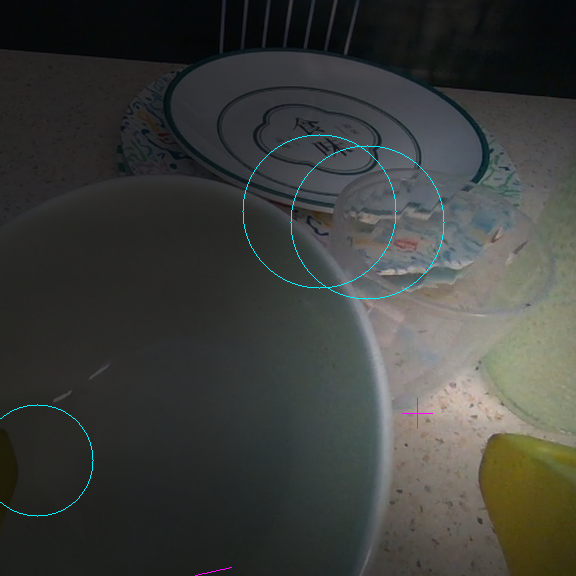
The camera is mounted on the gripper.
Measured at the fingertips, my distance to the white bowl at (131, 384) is 5.1 centimetres.
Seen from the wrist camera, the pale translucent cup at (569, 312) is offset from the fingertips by 11.8 centimetres right.
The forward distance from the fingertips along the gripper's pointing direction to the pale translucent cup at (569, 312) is 8.1 centimetres.
